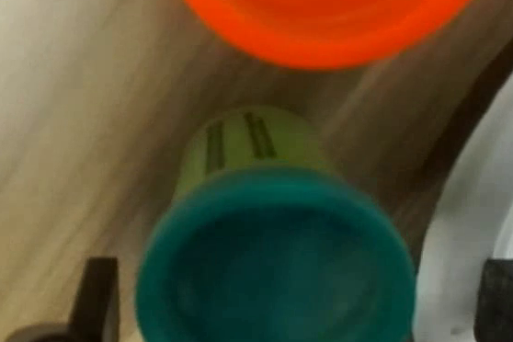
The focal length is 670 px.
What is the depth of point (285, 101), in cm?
16.2
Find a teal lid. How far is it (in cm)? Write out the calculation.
Pixel: (275, 298)
Opposite edges: (137, 290), (414, 290)
Span in pixels = 414 - 137 = 277 px
Real span ~ 4.9 cm
Distance from the camera = focal length * real span / span in pixels = 670 * 4.9 / 277 = 11.9 cm
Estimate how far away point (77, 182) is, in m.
0.174
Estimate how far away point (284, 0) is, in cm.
9.9
